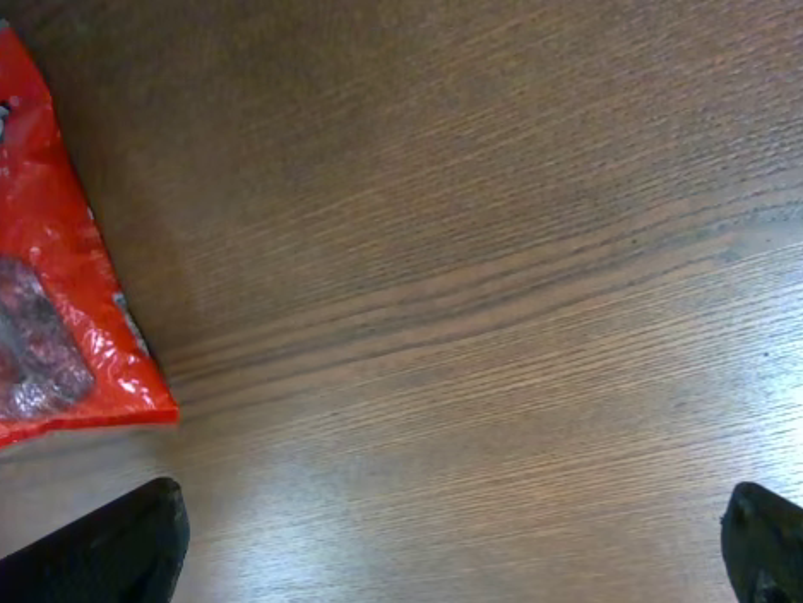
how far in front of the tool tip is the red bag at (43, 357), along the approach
Roughly 5.3 in.
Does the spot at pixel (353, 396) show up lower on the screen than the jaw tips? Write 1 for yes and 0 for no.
0.
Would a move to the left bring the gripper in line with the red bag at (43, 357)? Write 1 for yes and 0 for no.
1
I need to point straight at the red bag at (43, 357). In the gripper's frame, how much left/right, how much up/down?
Left by 7.0 in, then down by 1.9 in.
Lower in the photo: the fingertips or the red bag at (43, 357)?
The fingertips.
